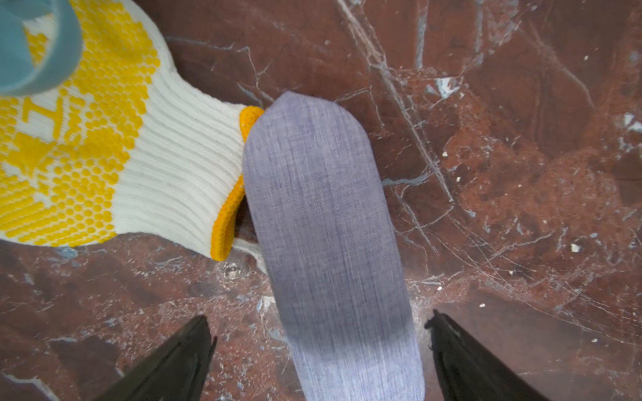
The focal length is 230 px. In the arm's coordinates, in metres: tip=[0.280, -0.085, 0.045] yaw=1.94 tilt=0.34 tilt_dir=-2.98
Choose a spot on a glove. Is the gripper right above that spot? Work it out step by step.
Glove: at (104, 156)
Going straight down, the gripper lands at: (316, 282)
Offset right in the picture ≈ -0.099 m
Offset up in the picture ≈ 0.067 m
Picture right, in the arm's axes = (cos(yaw), sin(yaw)) = (cos(1.94), sin(1.94)) = (-0.361, 0.933)
Picture up, in the arm's axes = (-sin(yaw), cos(yaw)) = (-0.933, -0.361)
Move = offset right × picture right + offset up × picture up = -0.099 × (-0.361, 0.933) + 0.067 × (-0.933, -0.361) = (-0.027, -0.117) m
New position = tip + move = (0.280, -0.085) + (-0.027, -0.117) = (0.253, -0.202) m
Distance to move = √((-0.027)² + (-0.117)²) = 0.120 m
Lined up (within 0.02 m)? 0.120 ≥ 0.02, so no
